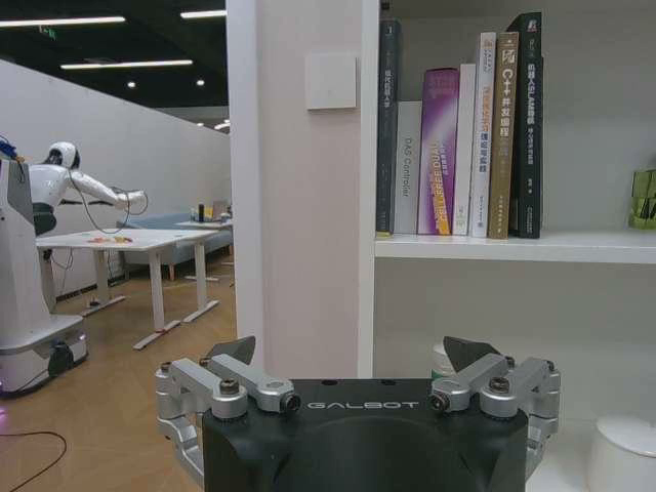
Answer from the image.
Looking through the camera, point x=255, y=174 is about 70.8 centimeters away.
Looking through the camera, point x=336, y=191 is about 70.1 centimeters away.
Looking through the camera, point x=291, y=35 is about 67.2 centimeters away.
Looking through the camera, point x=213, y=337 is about 300.9 centimeters away.
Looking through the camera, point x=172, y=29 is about 578.2 centimeters away.
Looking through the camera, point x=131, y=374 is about 243.2 centimeters away.
